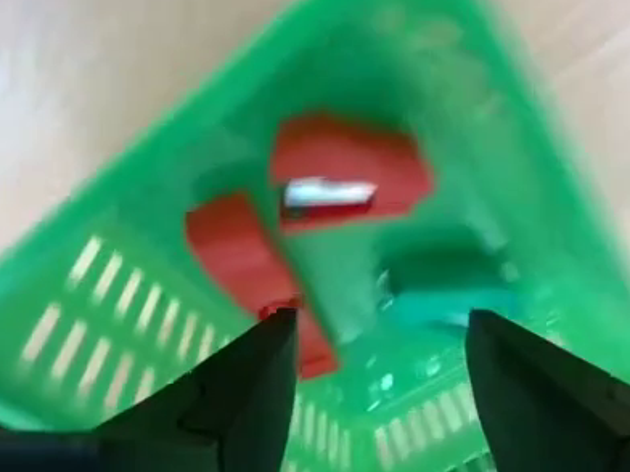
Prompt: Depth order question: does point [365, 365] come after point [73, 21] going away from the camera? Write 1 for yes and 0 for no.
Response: 1

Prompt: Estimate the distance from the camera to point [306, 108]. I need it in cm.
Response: 13.1 centimeters.

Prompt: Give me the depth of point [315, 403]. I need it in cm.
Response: 19.0 centimeters.

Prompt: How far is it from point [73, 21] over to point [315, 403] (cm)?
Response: 14.2 centimeters.

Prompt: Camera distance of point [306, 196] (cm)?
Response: 12.6 centimeters.

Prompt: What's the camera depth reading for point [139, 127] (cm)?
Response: 13.4 centimeters.

